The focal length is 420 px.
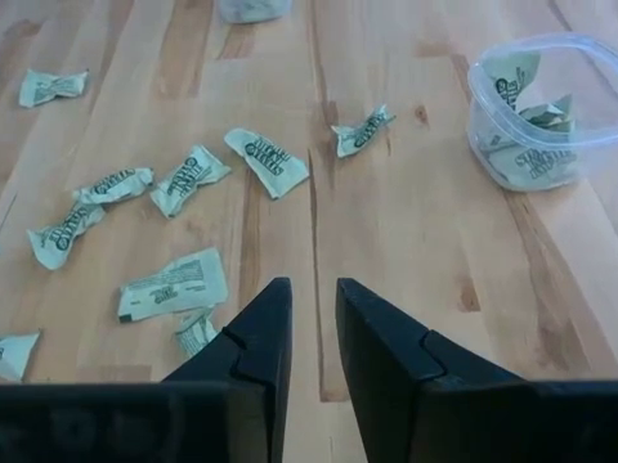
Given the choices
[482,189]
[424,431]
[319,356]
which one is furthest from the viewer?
[482,189]

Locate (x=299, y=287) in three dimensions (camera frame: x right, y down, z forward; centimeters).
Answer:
(-0.6, 3.2, 23.8)

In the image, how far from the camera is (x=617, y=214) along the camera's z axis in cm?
25.9

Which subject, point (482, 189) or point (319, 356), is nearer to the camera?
point (319, 356)

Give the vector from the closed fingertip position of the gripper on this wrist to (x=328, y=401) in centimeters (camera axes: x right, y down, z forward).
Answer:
(0.6, 6.5, 9.4)

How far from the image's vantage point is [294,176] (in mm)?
277

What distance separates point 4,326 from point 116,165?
0.13 m

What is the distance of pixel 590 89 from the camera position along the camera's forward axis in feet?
1.04

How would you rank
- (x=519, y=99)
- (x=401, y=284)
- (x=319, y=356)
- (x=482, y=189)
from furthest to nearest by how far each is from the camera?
(x=519, y=99)
(x=482, y=189)
(x=401, y=284)
(x=319, y=356)

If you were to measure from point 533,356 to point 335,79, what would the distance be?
0.24m

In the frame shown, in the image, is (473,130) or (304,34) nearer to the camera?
(473,130)

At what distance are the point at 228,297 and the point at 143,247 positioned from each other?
6.7 centimetres

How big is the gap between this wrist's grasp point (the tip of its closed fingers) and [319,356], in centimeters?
11.6

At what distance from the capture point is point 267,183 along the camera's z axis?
0.28 meters

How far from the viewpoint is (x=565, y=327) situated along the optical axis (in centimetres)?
22.2

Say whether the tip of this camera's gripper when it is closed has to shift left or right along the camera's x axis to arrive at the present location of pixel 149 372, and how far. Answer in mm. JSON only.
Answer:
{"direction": "left", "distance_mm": 86}

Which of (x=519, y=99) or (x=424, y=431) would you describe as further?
(x=519, y=99)

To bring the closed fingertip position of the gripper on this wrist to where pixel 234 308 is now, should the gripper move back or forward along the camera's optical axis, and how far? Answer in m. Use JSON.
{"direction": "forward", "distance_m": 0.122}

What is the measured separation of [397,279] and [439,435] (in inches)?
7.22

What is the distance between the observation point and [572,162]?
241mm

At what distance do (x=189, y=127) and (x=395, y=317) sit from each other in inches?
10.66

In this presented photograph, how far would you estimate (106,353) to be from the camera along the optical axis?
0.718ft

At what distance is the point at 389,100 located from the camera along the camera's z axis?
12.67 inches

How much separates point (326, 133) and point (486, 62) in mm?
109

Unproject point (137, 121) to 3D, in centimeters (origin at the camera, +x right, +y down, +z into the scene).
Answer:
(-13.5, -8.6, 31.9)

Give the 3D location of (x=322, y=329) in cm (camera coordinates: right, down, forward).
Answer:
(0.7, 5.2, 22.4)

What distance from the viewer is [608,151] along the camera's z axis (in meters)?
0.23
